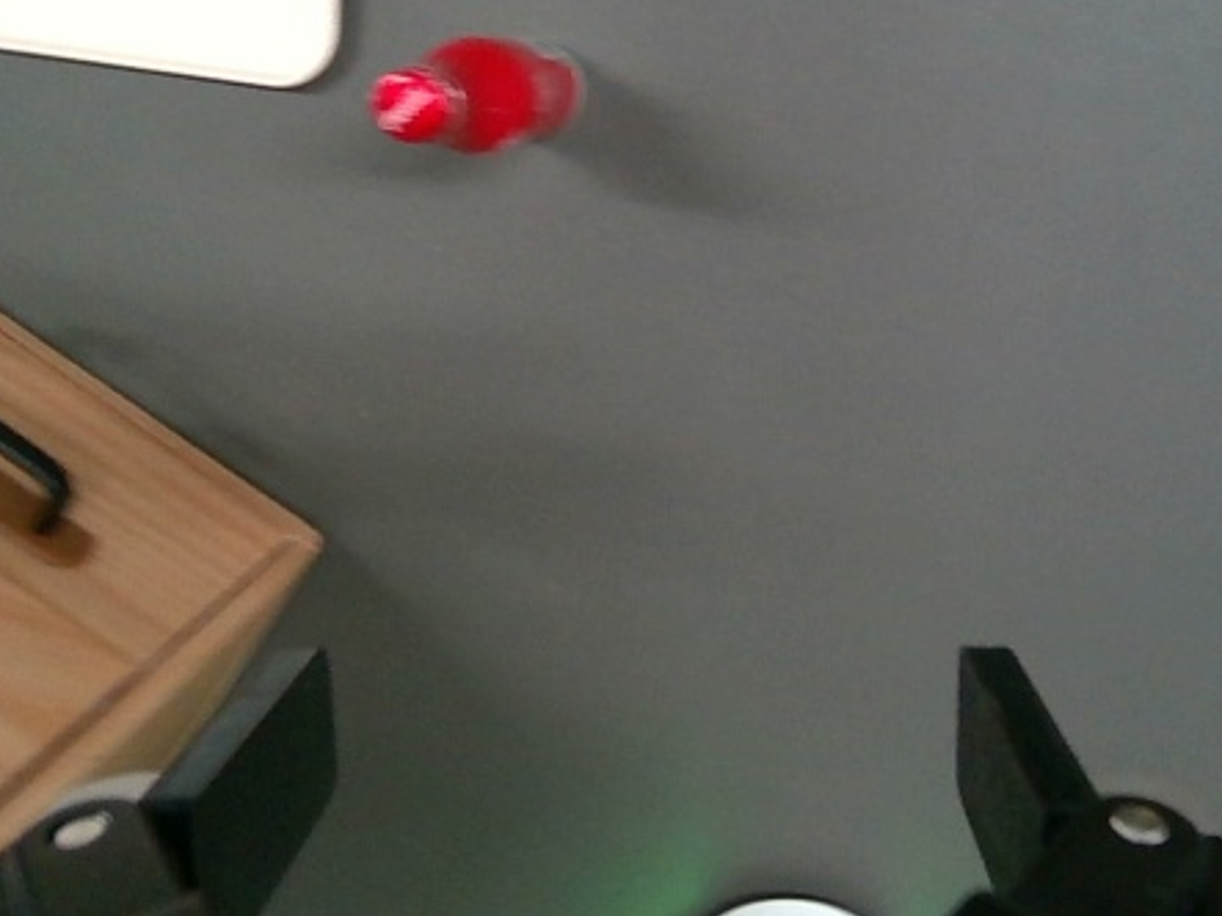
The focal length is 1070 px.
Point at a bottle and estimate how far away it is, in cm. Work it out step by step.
Location: (481, 95)
Opposite edges: (477, 37), (477, 153)
Size in the image = 153 − 37 = 116 px
Physical size ≈ 5.2 cm
Distance = focal length × physical size ÷ size in the image = 1070 × 5.2 ÷ 116 = 48.0 cm
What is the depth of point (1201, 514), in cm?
59.1
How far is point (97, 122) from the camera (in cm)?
59.3
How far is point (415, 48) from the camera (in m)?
0.568
